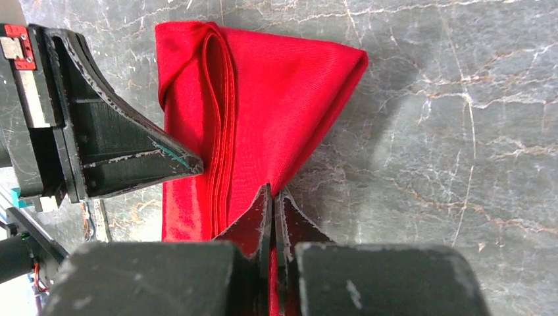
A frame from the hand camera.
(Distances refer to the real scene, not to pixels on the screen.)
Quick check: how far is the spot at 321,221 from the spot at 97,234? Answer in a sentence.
The 3D distance between the spot at 321,221 and the spot at 97,234 comes to 30.1 centimeters.

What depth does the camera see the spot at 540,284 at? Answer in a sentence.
The spot at 540,284 appears at a camera distance of 13.0 centimeters.

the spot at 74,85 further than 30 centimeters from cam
No.

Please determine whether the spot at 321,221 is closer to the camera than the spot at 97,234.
Yes.

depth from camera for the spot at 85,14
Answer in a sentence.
The spot at 85,14 is at a depth of 28.9 centimeters.

